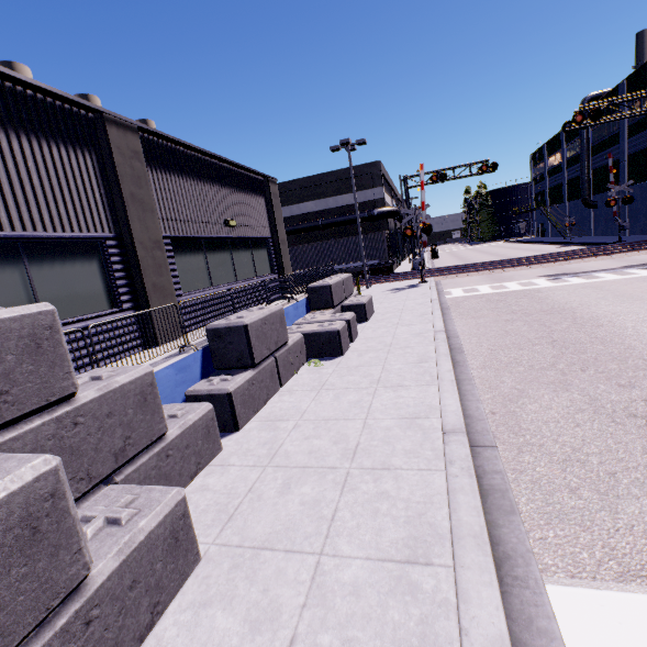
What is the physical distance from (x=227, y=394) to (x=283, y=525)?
9.18ft

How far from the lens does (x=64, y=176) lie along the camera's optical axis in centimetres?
654

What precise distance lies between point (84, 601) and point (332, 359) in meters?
7.56

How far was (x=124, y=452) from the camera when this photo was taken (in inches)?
162

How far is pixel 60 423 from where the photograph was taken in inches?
137

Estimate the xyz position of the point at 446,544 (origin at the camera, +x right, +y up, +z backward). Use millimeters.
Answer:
(1180, -2105, -3388)

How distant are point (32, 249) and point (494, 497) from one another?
312 inches

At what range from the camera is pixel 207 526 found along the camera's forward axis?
4.18 meters

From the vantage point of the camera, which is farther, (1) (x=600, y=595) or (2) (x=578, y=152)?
(2) (x=578, y=152)

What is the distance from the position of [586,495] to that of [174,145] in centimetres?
1125

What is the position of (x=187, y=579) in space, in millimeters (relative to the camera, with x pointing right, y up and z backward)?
(-1319, -2483, -3510)

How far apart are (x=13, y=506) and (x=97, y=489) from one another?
72.1 inches

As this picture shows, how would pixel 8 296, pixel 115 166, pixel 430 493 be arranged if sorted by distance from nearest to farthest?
pixel 430 493
pixel 8 296
pixel 115 166

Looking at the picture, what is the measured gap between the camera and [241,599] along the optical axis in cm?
321

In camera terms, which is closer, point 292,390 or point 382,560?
point 382,560

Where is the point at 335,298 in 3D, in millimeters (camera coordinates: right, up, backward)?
(482, 993, -13527)

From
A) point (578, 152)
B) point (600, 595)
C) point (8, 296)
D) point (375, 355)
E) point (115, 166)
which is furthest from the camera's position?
point (578, 152)

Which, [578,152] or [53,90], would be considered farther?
[578,152]

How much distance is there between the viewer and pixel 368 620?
284cm

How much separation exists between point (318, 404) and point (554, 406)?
13.7 feet

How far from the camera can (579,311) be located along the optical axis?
1154 centimetres

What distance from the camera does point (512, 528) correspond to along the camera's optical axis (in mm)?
3659

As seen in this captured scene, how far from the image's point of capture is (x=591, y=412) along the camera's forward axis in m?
5.62
